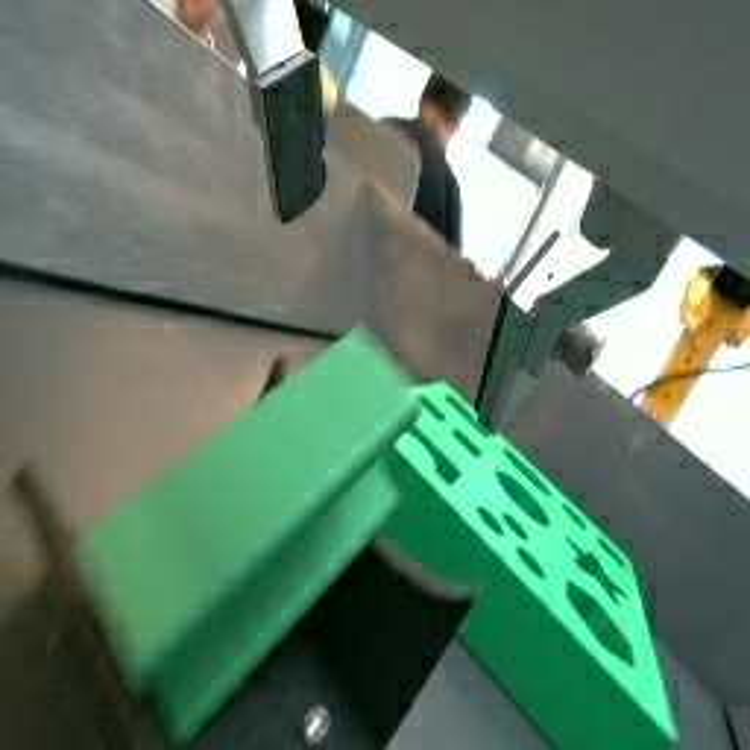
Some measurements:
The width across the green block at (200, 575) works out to 2.6 inches.
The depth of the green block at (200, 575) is 4.5 inches.
